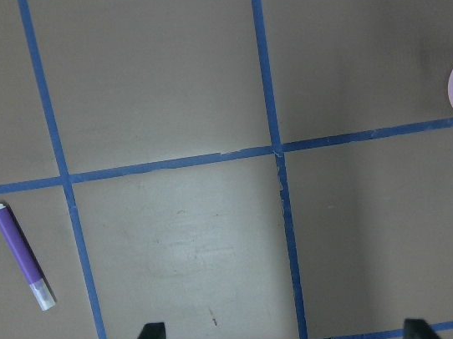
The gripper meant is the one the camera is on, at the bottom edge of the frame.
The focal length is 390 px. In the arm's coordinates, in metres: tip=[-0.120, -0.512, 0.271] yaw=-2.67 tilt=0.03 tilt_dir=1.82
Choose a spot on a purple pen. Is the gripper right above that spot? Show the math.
Purple pen: pixel (20, 250)
Spot straight below the gripper: (266, 206)
Gap right in the picture: about -0.282 m
Gap up in the picture: about -0.046 m
Picture right, in the arm's axes = (cos(yaw), sin(yaw)) = (cos(-2.67), sin(-2.67)) = (-0.891, -0.454)
Picture up, in the arm's axes = (-sin(yaw), cos(yaw)) = (0.454, -0.891)
Move = gap right * picture right + gap up * picture up = -0.282 * (-0.891, -0.454) + (-0.046) * (0.454, -0.891) = (0.230, 0.169) m
Target = tip + move = (-0.120, -0.512) + (0.230, 0.169) = (0.110, -0.343) m
Length of the move = sqrt(0.230^2 + 0.169^2) = 0.285 m
Lined up (within 0.02 m)? 0.285 >= 0.02, so no
